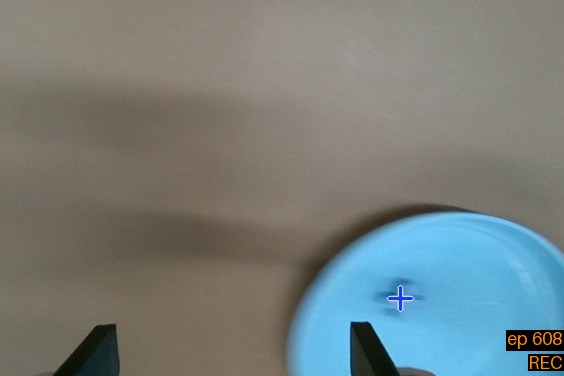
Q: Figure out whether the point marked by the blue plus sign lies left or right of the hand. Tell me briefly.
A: Right, judging by the image.
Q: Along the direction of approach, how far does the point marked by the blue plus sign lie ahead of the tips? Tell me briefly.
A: Roughly 105 millimetres.
